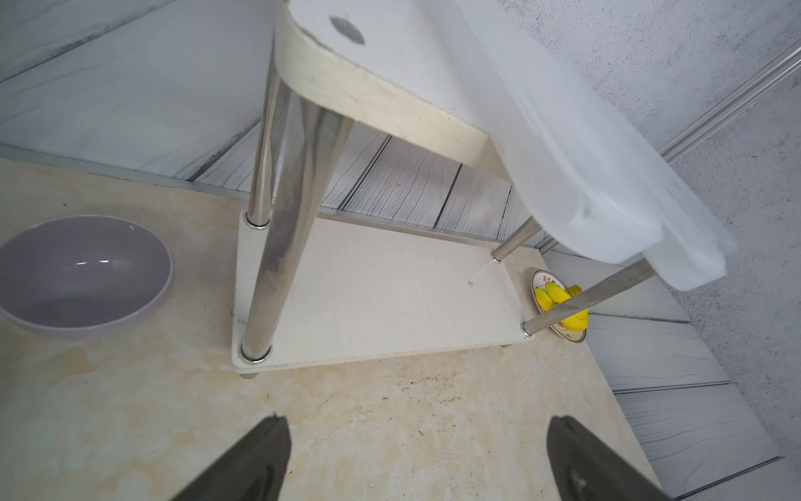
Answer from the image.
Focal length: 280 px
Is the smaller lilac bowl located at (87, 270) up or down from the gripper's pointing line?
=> To aim directly at the smaller lilac bowl located at (87, 270), the end effector must shift, in its own frame, down.
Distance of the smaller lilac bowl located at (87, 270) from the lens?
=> The distance from the camera to the smaller lilac bowl is 27.7 cm.
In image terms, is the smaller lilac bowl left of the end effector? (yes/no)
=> Yes
